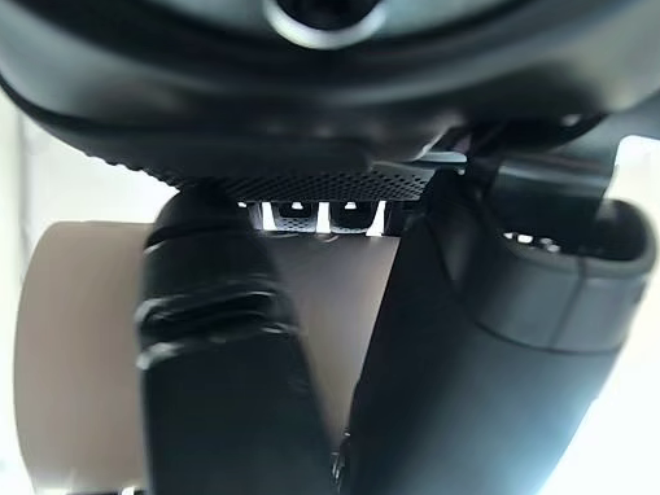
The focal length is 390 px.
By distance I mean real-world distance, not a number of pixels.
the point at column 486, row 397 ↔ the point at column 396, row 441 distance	1.8 centimeters.
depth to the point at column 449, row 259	6.0 centimeters.
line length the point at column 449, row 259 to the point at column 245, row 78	3.8 centimeters.
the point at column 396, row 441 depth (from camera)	6.7 centimeters.
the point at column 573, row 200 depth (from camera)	5.8 centimeters.
